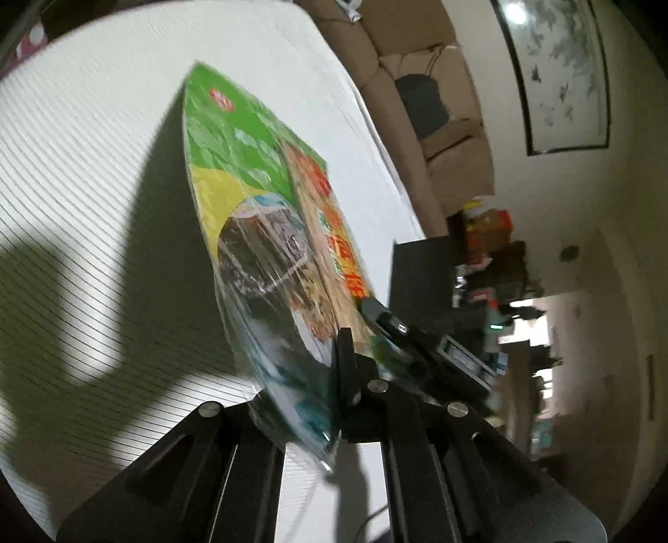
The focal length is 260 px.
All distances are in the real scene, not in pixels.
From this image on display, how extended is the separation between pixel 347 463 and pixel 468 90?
1674 mm

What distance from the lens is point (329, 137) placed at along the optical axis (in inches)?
11.32

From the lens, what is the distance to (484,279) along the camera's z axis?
245.8 cm

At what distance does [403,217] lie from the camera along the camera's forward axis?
54.7 centimetres

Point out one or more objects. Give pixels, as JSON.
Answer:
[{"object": "table", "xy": [84, 166]}]

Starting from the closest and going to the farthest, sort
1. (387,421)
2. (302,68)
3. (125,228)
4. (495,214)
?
(387,421) < (125,228) < (302,68) < (495,214)

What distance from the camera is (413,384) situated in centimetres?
18.9

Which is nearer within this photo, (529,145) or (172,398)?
(172,398)

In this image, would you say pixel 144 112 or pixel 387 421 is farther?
pixel 144 112

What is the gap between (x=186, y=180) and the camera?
12.3 centimetres

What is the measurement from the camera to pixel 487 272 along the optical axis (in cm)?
241.2

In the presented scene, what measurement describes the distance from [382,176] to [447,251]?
0.187 meters

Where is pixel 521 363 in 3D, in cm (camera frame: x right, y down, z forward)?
(162.1, 79.6, 166.2)

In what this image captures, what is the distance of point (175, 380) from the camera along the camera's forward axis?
0.102 meters

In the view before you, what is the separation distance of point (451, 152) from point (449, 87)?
1.486ft

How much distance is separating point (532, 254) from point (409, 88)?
2429mm

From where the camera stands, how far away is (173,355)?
0.104m

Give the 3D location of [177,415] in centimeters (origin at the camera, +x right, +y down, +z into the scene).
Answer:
(-7.8, 7.3, 9.8)
